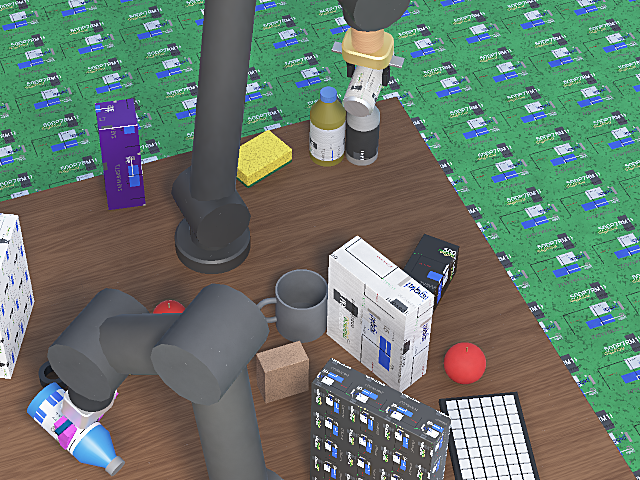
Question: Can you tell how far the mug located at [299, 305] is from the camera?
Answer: 8.8 ft

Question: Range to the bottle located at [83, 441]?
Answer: 7.8 ft

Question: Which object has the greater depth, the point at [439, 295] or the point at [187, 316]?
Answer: The point at [439, 295]

